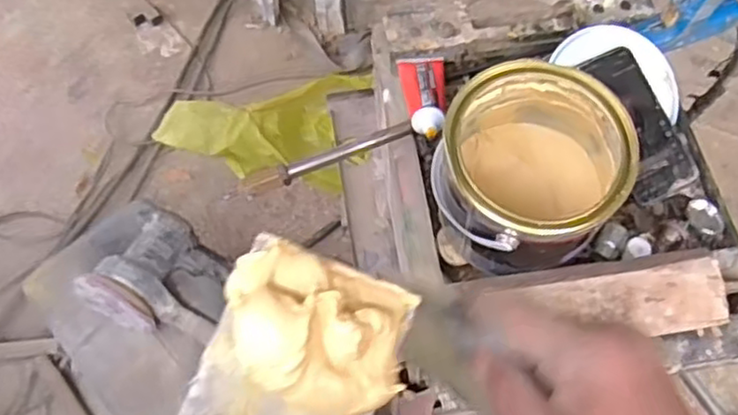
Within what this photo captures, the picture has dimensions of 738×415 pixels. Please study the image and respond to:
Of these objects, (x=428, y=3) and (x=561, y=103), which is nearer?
(x=561, y=103)

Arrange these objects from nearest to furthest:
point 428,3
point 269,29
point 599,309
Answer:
point 599,309 → point 428,3 → point 269,29

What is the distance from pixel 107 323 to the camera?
121.8 cm

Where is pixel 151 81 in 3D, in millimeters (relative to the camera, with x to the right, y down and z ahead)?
(-569, -340, 1849)

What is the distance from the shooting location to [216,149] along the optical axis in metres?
1.713

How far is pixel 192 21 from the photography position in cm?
193.4

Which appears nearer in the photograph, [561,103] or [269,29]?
[561,103]

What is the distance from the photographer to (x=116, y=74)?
73.12 inches

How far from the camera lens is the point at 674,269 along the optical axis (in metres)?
0.607

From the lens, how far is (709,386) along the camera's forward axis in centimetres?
144.9

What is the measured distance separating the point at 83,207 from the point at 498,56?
1.262m

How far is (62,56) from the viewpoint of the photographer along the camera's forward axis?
1.895m

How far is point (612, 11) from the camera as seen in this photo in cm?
78.1

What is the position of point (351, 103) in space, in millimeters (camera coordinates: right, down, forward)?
(-25, -171, 1104)

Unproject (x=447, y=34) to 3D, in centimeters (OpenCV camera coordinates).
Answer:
(9.2, -20.2, 77.8)

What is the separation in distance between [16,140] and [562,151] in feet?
5.073

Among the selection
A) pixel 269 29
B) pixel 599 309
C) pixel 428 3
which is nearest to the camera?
pixel 599 309

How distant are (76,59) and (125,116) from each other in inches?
9.42

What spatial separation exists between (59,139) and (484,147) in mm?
1407

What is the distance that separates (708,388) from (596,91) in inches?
44.27

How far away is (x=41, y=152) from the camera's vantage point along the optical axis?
69.72 inches

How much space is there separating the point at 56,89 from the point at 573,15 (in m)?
1.507
